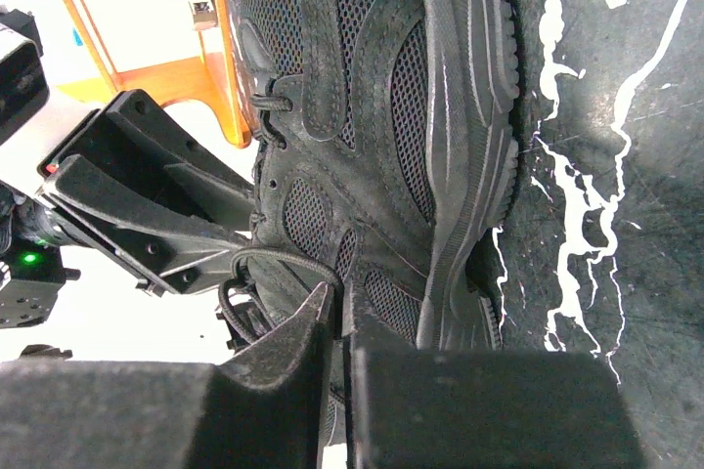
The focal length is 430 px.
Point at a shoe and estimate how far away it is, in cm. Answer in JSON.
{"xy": [381, 77], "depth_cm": 13.2}
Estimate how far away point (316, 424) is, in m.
0.07
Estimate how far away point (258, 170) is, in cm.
17.0
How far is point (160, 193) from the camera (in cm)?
24.2
